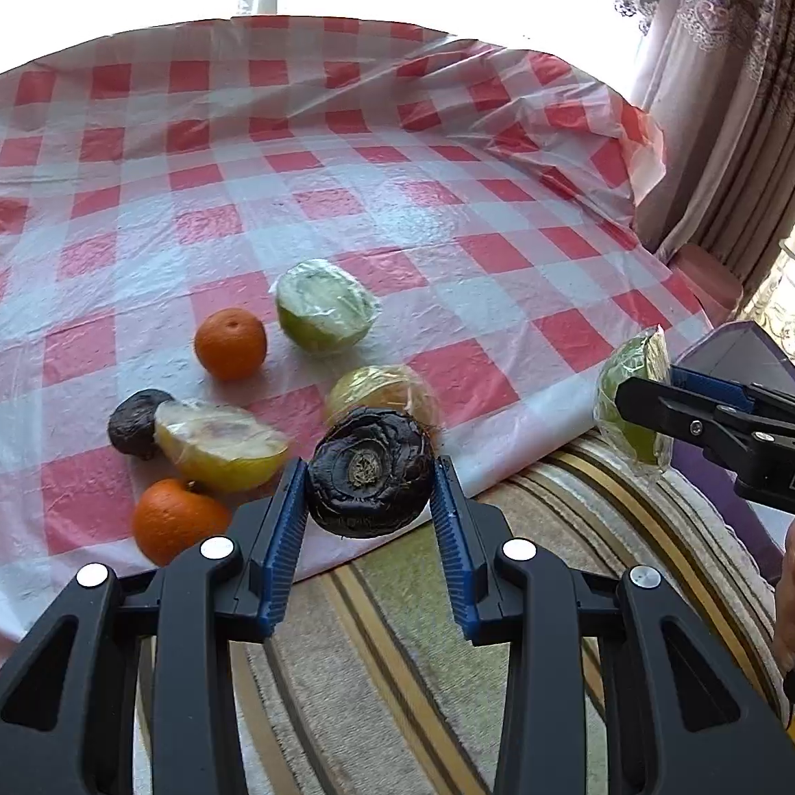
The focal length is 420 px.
<question>To give the orange @ 173,518 more sideways clearance from the dark wrinkled fruit @ 371,472, which way should the orange @ 173,518 be slid in the image, right or left?</question>
<answer>left</answer>
<question>In the OpenGL convention, where the camera looks down the negative z axis, which object has the more negative z value, the green fruit @ 325,311 or the dark wrinkled fruit @ 371,472?</question>
<answer>the green fruit</answer>
<question>Suppose a depth-based mist overlay is applied to the picture. Which of the dark wrinkled fruit @ 371,472 or the green fruit @ 325,311 would be hidden less by the mist?</question>
<answer>the dark wrinkled fruit</answer>
<question>With y pointing up, when moving the mouse from the green fruit @ 325,311 to the orange @ 173,518, is the vertical offset positive or negative?</question>
<answer>negative</answer>
